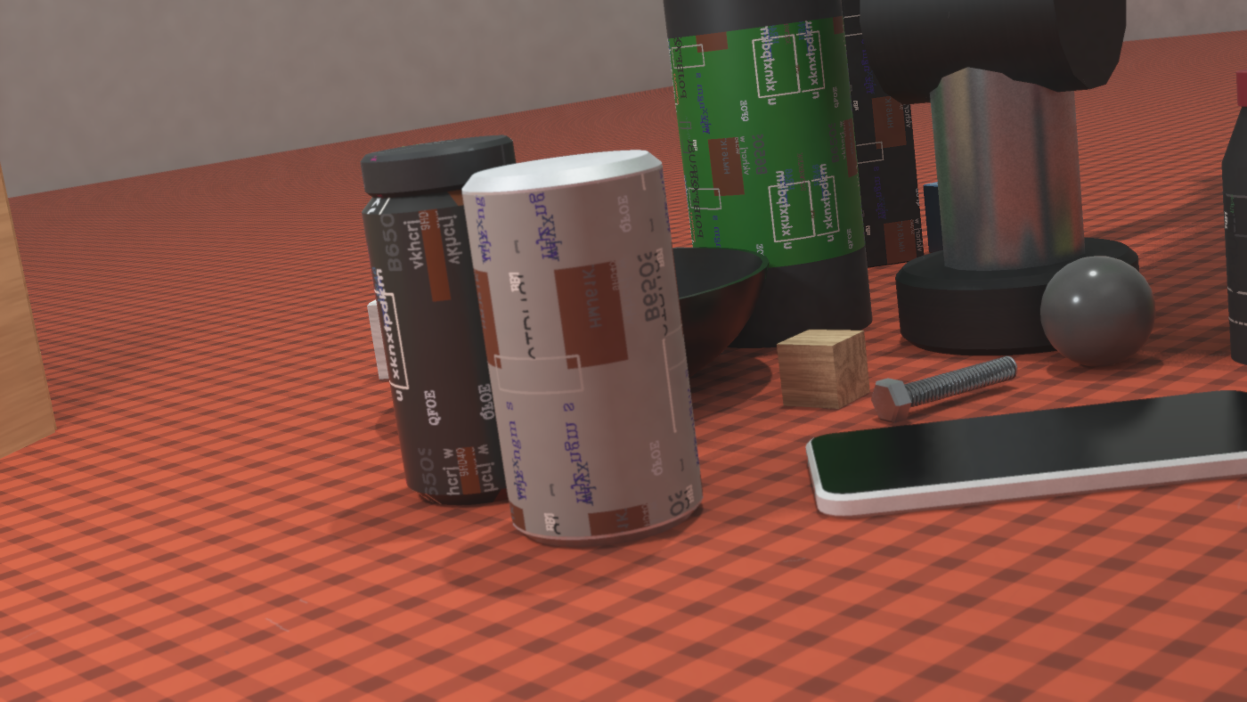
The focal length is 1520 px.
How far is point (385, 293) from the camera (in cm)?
54.8
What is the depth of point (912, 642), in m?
0.39
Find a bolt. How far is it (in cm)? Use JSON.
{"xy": [937, 387], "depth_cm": 60.1}
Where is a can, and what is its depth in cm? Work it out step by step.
Location: (585, 346)
Edge pixels: (488, 364), (683, 336)
Size in pixels = √((683 - 488)² + (364 - 336)²) = 197 px
True size ≈ 6.4 cm
Depth = focal length · true size / size in pixels = 1520 · 6.4 / 197 = 49.4 cm
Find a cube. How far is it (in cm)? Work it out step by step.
Location: (823, 368)
Edge pixels: (780, 373), (867, 364)
Size in pixels = √((867 - 780)² + (373 - 364)²) = 87 px
True size ≈ 3.7 cm
Depth = focal length · true size / size in pixels = 1520 · 3.7 / 87 = 64.6 cm
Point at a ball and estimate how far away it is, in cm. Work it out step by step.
Location: (1097, 311)
Edge pixels: (1058, 351), (1138, 270)
Size in pixels = √((1138 - 1058)² + (351 - 270)²) = 114 px
True size ≈ 4.5 cm
Depth = focal length · true size / size in pixels = 1520 · 4.5 / 114 = 60.0 cm
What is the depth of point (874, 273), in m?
0.92
